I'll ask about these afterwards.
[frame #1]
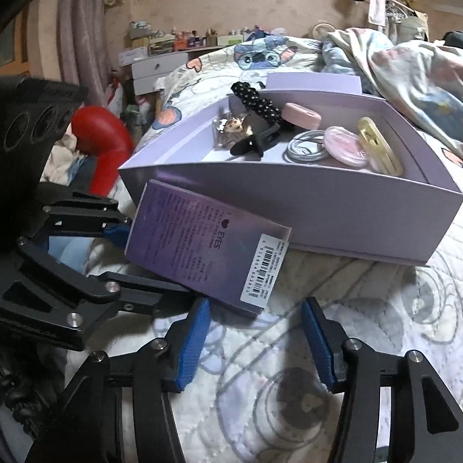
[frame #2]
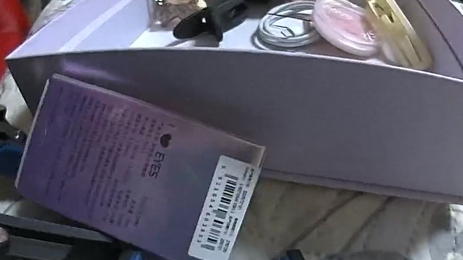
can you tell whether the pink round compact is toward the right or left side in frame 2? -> Right
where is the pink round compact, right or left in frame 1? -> Right
